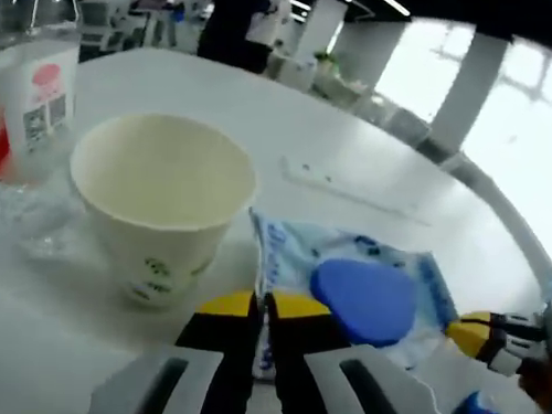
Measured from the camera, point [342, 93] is 274 centimeters away.
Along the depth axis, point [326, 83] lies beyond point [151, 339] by 269 centimeters.
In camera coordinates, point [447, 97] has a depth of 211 centimeters.
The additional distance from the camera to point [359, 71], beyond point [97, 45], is 274 centimeters.
